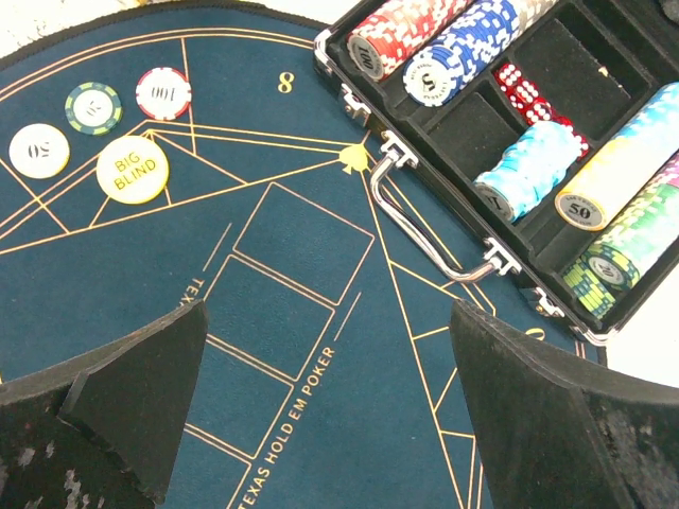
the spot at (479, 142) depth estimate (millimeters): 323
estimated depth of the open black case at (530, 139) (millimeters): 296
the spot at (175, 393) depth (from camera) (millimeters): 123
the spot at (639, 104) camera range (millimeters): 326
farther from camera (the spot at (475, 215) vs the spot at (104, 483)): spot at (475, 215)
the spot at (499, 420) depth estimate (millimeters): 102
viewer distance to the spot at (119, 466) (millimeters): 92
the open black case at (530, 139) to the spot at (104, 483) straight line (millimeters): 309
